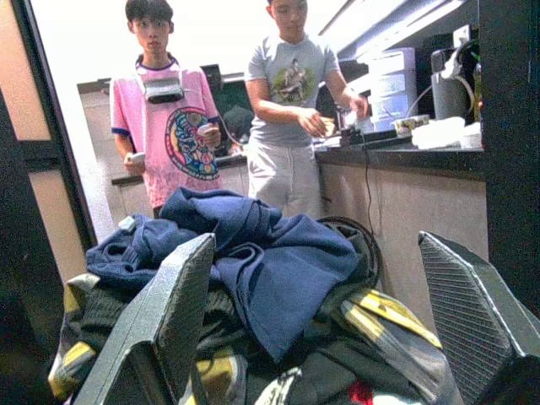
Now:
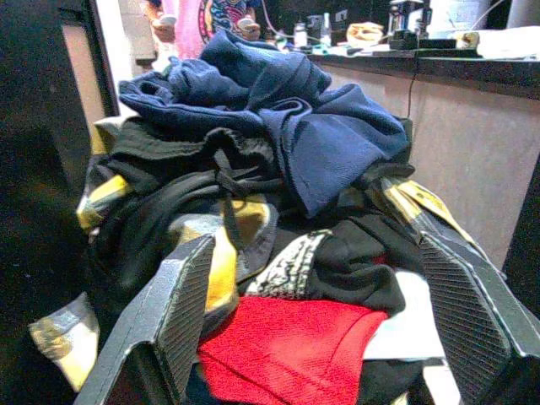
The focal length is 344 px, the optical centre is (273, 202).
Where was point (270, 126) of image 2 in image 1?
[227, 280]
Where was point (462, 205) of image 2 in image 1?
hidden
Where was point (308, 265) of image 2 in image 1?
out of view
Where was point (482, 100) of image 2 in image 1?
[429, 183]
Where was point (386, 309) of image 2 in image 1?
out of view
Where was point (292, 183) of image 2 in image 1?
[253, 335]
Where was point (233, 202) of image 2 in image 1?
[200, 365]
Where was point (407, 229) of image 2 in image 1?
[375, 348]
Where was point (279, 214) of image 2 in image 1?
[248, 363]
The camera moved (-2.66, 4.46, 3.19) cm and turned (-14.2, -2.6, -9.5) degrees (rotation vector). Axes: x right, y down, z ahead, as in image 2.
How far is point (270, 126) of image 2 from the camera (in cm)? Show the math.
Same point in image 1: (227, 280)
Lens distortion: small
Corrected for the turn = (227, 280) rotated by (14.2, 2.6, 9.5) degrees = (239, 187)
Disparity in y = 187 − 126 = 61 px
Pixels from centre = 187 − 202 = -15 px
Depth = (focal length × move down − pixels from centre × move ahead) ÷ disparity = (344 × 4.46 − (-15) × 3.19) ÷ 61 = (1534.24 − (-47.85)) ÷ 61 = 1582.09 ÷ 61 = 25.9 cm
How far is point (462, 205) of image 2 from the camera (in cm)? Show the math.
Same point in image 1: hidden, so can't triangulate
Depth ≈ 83.1 cm
